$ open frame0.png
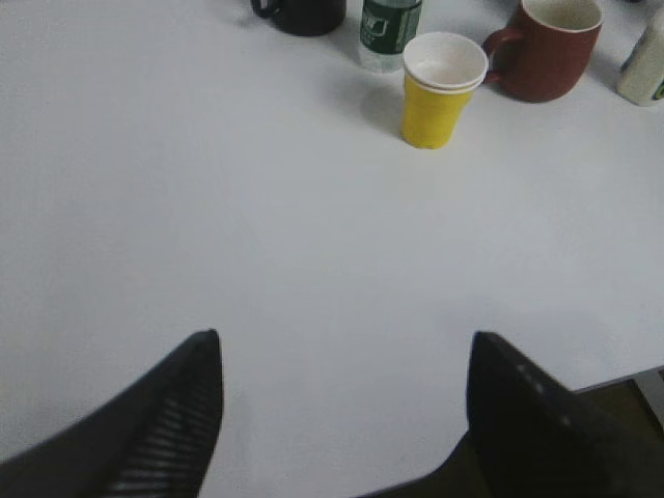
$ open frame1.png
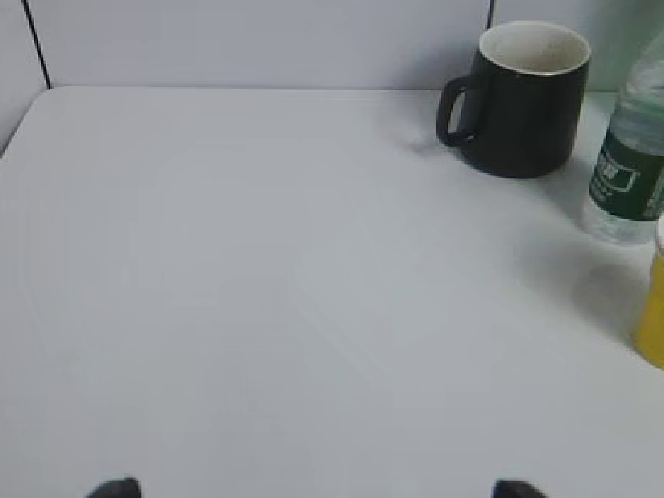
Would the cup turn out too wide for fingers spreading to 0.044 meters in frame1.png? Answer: Yes
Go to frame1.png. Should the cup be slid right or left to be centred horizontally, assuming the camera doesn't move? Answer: Left
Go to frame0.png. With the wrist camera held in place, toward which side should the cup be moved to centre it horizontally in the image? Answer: Left
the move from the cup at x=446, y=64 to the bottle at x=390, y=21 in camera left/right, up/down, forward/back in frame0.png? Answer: Left: 0.047 meters, up: 0.052 meters, forward: 0.031 meters
